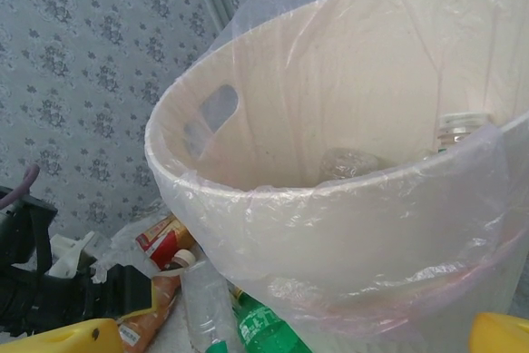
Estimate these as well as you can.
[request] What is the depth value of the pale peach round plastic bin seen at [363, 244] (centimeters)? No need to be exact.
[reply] about 14 centimeters
